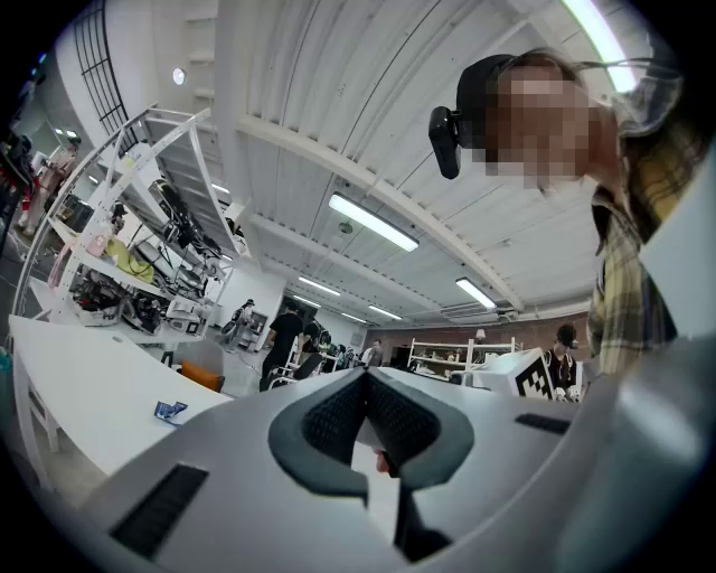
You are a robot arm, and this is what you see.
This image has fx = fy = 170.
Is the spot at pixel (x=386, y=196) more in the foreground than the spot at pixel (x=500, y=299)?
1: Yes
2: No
1
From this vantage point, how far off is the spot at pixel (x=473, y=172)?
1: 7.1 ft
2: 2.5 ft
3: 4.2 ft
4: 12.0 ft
3
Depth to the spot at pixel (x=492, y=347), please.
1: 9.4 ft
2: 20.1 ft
1
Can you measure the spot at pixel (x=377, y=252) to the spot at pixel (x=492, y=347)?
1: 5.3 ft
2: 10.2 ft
2
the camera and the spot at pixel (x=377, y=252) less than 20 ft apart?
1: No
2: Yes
2
